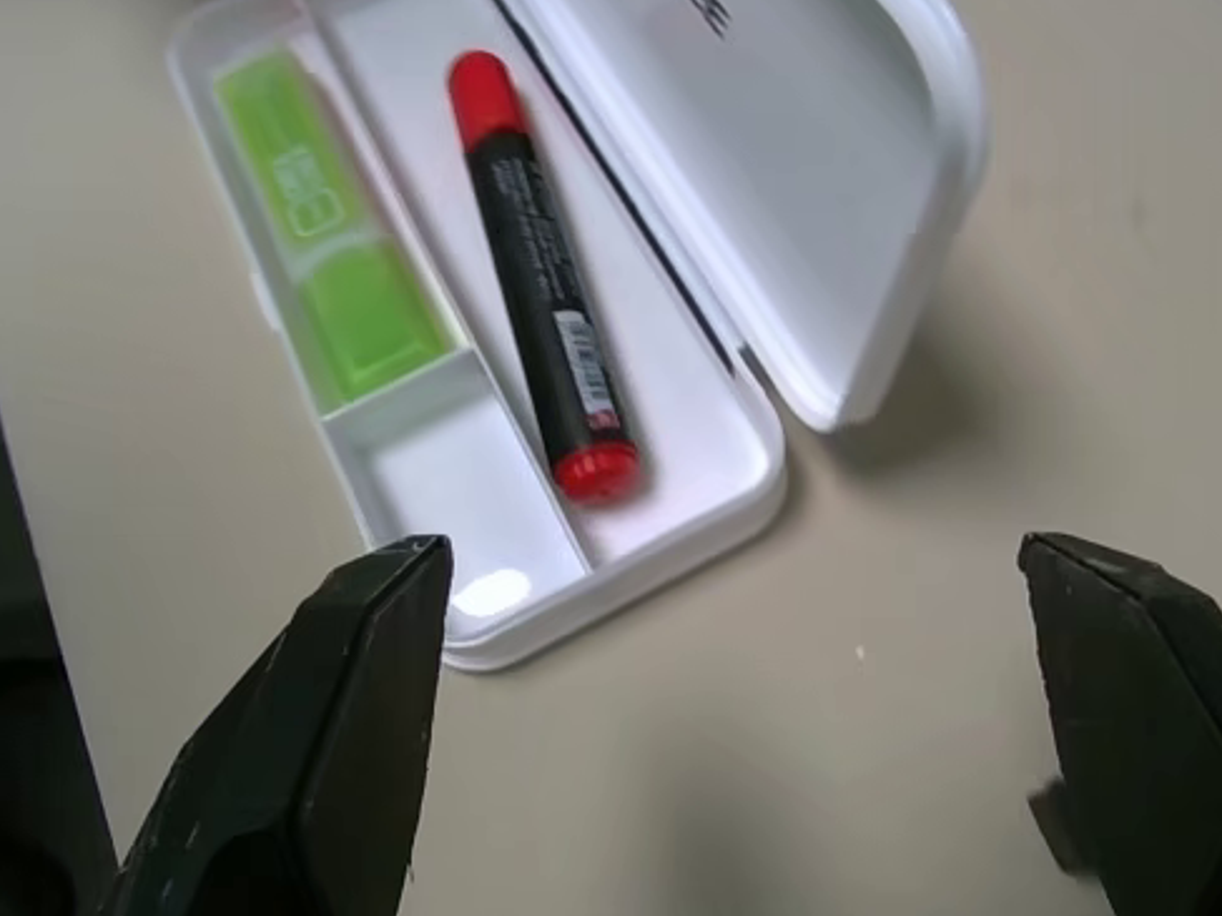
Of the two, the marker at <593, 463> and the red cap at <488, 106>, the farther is the red cap.
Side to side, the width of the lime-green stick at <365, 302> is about 2.3 cm.
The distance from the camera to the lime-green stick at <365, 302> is 22.3 cm.
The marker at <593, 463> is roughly 1.7 cm across.
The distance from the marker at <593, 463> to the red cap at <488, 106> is 9.8 cm.
